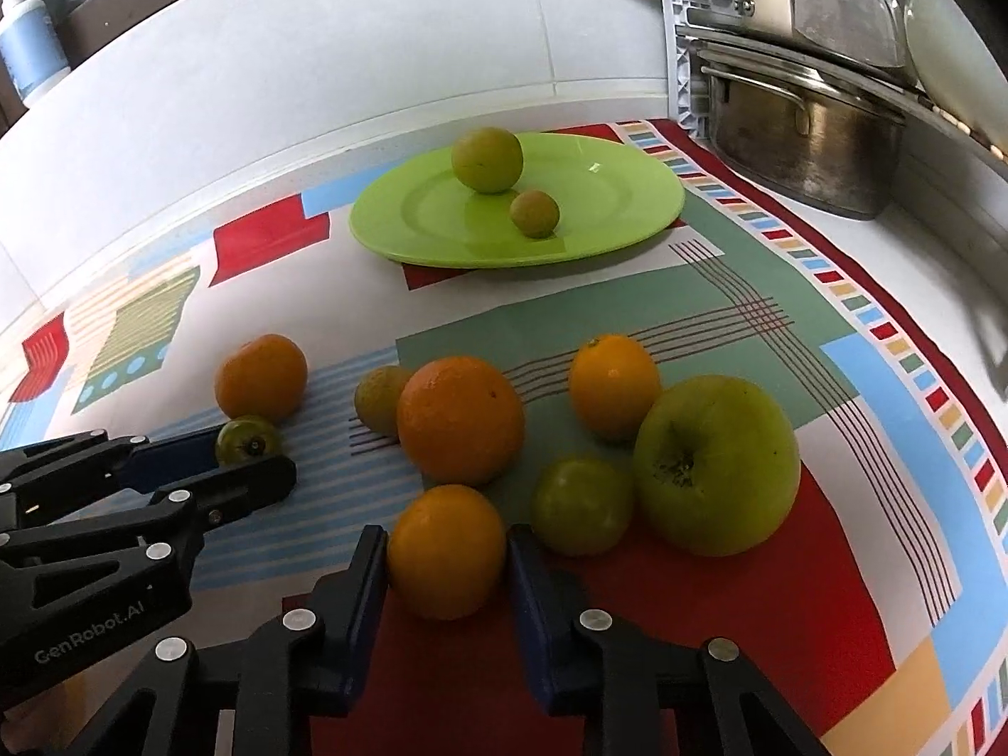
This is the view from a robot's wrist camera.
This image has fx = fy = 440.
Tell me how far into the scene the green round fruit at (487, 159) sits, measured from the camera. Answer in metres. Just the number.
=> 0.245
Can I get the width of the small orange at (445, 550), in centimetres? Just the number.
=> 3.0
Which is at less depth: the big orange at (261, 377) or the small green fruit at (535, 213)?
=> big orange
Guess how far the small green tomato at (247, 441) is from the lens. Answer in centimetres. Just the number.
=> 14.8
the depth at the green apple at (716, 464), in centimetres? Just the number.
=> 8.9
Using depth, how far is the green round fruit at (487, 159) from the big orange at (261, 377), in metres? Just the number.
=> 0.198
